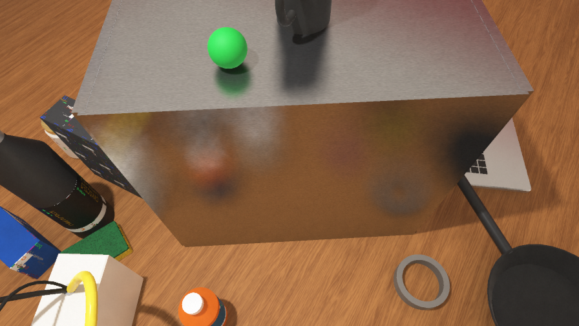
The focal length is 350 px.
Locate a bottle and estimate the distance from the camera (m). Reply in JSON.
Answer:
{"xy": [201, 308], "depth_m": 0.535}

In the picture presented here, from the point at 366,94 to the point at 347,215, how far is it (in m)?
0.301

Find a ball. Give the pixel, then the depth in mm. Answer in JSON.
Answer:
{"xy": [227, 48], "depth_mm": 358}

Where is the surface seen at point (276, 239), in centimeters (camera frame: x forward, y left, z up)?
(70.5, 2.6, -15.6)

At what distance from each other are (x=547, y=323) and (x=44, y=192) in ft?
2.951

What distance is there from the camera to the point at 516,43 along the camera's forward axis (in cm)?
103.1

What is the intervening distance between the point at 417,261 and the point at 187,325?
0.439 m

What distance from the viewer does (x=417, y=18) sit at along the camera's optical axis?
17.14 inches

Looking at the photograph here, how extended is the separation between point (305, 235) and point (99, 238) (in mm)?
415

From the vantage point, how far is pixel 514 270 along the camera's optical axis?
2.225 ft

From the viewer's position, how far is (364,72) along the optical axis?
0.386m

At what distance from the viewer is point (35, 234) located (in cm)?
67.5

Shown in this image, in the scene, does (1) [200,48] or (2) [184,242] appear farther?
(2) [184,242]

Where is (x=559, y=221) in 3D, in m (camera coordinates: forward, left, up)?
(0.735, -0.571, -0.124)

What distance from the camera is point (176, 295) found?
0.664 metres

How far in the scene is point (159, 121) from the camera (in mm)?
372

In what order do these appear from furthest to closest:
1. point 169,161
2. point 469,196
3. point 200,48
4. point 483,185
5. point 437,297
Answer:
1. point 483,185
2. point 469,196
3. point 437,297
4. point 169,161
5. point 200,48

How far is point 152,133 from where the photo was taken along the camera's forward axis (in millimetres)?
390

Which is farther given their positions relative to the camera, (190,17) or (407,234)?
(407,234)
